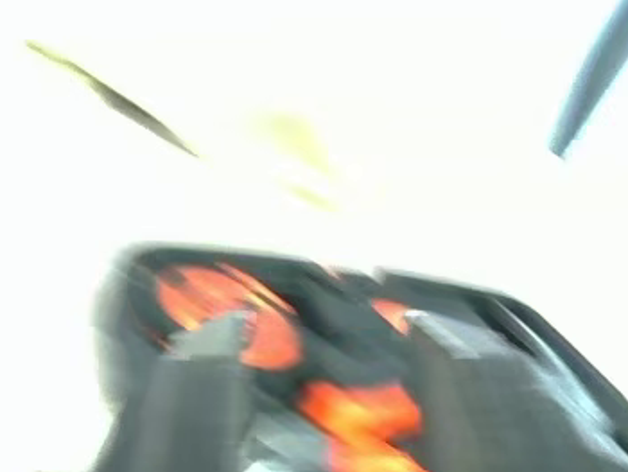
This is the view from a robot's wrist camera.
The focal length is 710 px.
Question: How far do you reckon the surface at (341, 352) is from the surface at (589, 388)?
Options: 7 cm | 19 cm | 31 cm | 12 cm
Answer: 12 cm

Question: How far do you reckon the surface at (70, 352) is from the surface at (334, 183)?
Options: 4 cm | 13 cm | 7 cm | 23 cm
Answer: 23 cm

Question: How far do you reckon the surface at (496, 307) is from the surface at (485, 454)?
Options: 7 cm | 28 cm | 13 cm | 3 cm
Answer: 28 cm

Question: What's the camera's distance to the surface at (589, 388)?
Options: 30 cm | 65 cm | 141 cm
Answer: 30 cm

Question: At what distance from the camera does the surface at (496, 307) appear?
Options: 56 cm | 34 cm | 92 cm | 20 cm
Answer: 34 cm

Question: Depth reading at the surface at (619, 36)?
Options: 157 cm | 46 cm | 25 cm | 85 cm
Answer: 85 cm

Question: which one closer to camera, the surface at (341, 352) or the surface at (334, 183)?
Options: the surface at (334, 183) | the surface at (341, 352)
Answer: the surface at (341, 352)

